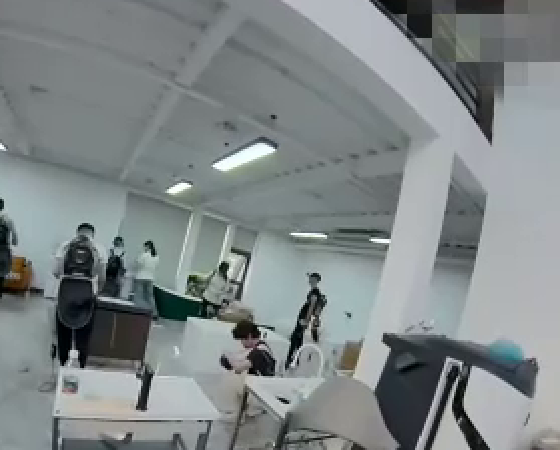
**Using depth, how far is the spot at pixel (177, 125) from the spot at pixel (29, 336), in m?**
3.22 metres

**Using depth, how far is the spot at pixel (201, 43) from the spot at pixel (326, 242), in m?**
4.05 metres

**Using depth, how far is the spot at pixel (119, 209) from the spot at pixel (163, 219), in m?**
0.87 metres

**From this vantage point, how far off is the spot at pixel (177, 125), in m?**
3.43 metres

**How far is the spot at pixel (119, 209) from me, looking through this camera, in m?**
5.30 metres

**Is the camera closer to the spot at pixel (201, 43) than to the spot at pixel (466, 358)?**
no

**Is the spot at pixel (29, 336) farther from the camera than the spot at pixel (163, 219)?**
no

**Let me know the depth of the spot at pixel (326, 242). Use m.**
5.41 metres

